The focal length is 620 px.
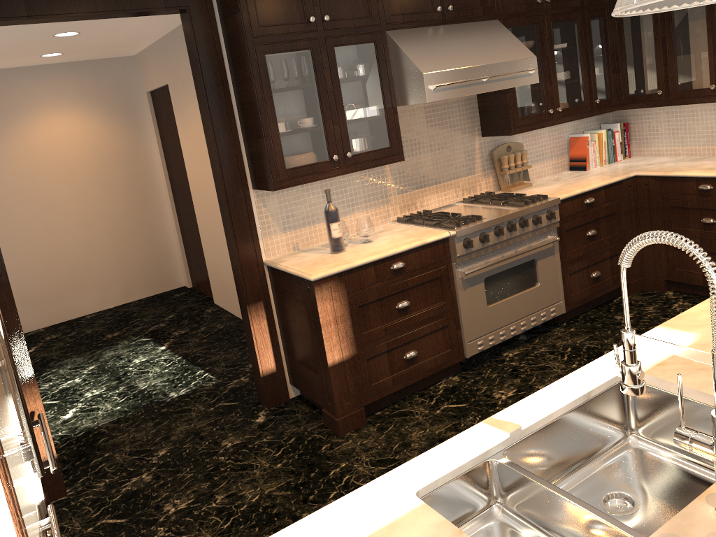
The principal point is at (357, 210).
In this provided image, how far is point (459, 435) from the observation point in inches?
60.1

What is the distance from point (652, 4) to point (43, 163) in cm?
643

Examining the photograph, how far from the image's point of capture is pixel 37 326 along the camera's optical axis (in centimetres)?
627

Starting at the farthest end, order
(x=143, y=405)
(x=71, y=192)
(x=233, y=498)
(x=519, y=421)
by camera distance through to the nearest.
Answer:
(x=71, y=192) > (x=143, y=405) > (x=233, y=498) > (x=519, y=421)

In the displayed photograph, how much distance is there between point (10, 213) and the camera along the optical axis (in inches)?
239

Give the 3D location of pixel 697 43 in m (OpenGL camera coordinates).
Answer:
(2.36, 1.16, -4.28)

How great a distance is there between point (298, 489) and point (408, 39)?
2.54 metres

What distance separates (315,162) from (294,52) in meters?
0.62

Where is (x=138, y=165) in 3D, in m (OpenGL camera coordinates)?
(-2.38, 0.49, -6.69)

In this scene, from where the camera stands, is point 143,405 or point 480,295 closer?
point 480,295

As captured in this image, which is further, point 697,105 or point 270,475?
point 697,105

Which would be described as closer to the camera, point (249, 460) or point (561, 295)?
point (249, 460)

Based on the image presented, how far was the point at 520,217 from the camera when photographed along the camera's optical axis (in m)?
3.90

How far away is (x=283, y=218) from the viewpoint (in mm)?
3755

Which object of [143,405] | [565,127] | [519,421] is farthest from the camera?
[565,127]

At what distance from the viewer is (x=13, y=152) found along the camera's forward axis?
6062 mm

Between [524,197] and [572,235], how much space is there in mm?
438

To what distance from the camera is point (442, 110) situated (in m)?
4.35

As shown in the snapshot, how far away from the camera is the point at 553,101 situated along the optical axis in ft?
14.8

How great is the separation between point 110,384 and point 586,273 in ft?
11.7

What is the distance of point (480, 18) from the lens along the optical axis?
13.4 ft

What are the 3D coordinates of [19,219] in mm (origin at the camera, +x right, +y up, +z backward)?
(-3356, -90, -6129)

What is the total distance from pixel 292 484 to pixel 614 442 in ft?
5.79
